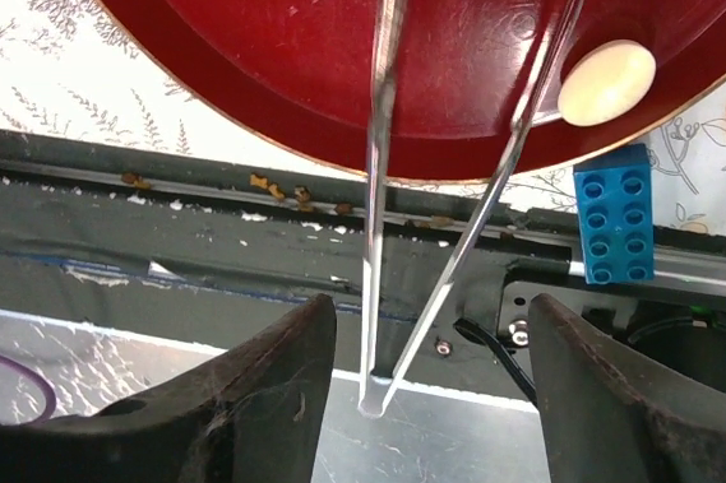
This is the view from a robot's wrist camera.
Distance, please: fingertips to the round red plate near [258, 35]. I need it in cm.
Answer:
16.2
